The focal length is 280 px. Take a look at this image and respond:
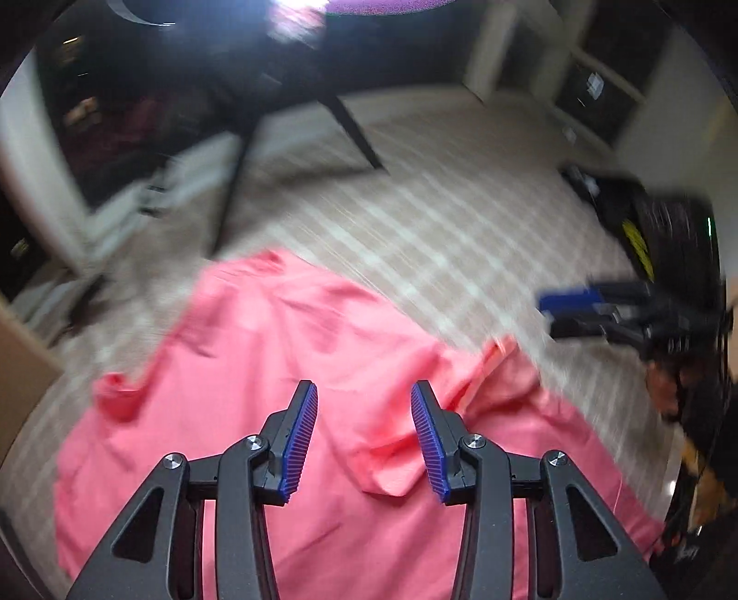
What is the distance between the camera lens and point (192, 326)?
0.173 meters

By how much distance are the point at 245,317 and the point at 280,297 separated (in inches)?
1.10

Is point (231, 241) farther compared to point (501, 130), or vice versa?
point (501, 130)

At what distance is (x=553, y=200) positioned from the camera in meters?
0.318

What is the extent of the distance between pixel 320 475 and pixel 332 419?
0.034 metres

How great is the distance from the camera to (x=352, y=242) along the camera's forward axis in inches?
9.07

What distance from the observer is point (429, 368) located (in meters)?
0.174

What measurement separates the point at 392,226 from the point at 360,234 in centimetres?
3.1

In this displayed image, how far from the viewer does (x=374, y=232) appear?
23.8cm

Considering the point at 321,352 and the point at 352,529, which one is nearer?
the point at 352,529

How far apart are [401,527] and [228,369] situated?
5.57 inches

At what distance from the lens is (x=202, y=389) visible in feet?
0.500

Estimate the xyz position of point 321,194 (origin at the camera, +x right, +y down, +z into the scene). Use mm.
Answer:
(-43, -116, 258)

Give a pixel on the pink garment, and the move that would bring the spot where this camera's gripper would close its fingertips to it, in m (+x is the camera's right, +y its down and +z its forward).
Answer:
[286,369], offset (-0.047, 0.000, 0.035)

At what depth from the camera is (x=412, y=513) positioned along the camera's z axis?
13.2 centimetres

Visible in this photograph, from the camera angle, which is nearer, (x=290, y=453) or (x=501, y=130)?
(x=290, y=453)

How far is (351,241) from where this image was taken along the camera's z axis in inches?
9.07

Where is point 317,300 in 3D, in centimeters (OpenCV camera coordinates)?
(-3.2, -0.8, 19.0)
